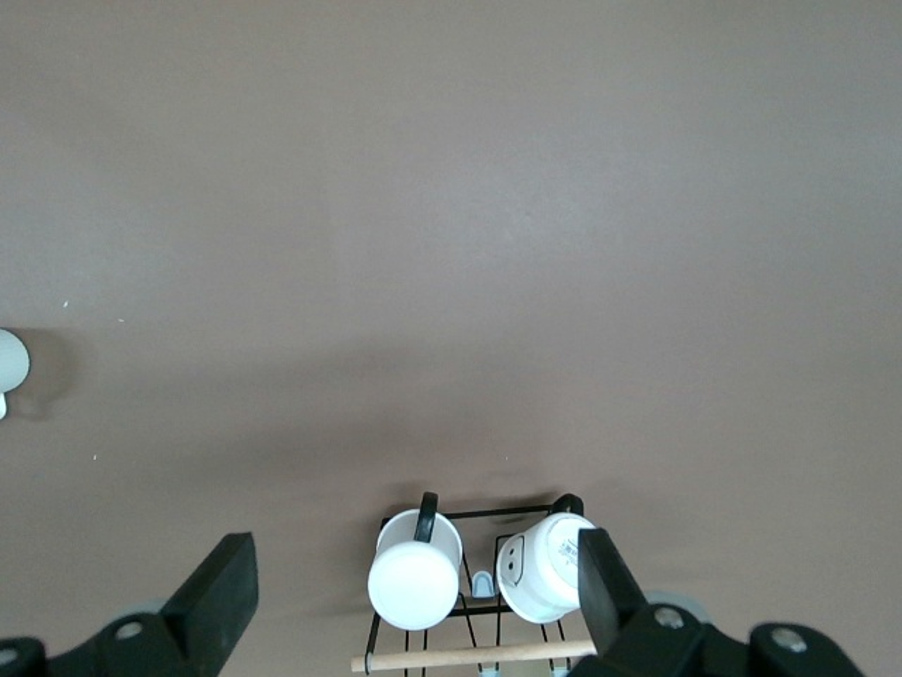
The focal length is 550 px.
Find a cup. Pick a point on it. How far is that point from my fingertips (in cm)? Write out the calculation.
Where the fingertips would meet: pixel (418, 539), depth: about 16.4 cm
Cup: pixel (415, 571), depth: about 51.0 cm
Ahead = object depth - fingertip depth = 51.0 - 16.4 = 34.6 cm
Right of the fingertips: about -2.6 cm
Down from the fingertips: about 15.7 cm
Total distance = sqrt(ahead^2 + right^2 + down^2) = sqrt(34.6^2 + (-2.6)^2 + 15.7^2) = 38.1 cm
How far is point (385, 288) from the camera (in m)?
0.628
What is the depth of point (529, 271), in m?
0.626
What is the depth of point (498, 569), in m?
0.589
